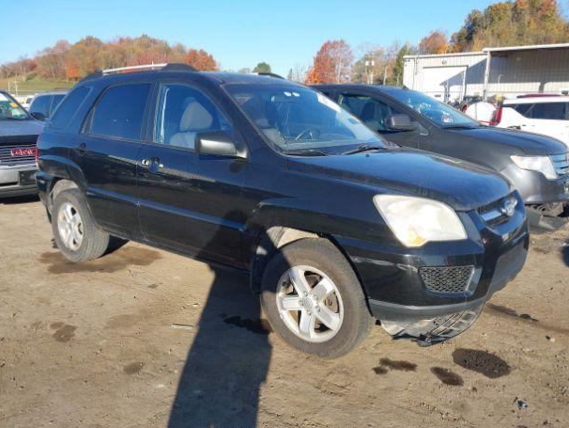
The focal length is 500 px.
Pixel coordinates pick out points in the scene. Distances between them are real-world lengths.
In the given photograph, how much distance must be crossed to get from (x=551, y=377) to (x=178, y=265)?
3.44 m

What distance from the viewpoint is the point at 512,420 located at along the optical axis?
265 cm

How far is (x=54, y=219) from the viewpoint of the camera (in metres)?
5.19

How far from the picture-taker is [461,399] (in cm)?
284

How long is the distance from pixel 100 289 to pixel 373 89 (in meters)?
4.06

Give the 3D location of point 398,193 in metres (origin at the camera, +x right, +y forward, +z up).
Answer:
(0.67, 2.92, 0.12)

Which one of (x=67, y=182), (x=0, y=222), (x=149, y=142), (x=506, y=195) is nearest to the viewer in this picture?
(x=506, y=195)

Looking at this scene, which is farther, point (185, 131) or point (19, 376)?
point (185, 131)

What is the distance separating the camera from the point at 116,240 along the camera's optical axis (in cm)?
573

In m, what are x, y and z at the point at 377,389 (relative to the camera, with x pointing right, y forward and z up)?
(0.56, 2.94, -1.05)

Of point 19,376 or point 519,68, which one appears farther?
point 519,68

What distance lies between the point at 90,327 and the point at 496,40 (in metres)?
75.9

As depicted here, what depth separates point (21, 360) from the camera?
328 cm

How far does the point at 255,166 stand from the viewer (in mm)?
3397

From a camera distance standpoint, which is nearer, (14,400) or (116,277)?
(14,400)

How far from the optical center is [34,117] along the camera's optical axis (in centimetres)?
900

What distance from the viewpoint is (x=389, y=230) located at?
9.23 feet

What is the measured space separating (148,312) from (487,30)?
83.6m

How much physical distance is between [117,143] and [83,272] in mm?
1410

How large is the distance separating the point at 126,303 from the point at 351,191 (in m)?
2.27

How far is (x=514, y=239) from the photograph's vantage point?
3207 mm

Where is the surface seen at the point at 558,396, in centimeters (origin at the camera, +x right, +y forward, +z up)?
(159, 286, -106)

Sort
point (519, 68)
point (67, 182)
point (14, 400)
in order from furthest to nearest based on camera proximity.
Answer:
1. point (519, 68)
2. point (67, 182)
3. point (14, 400)
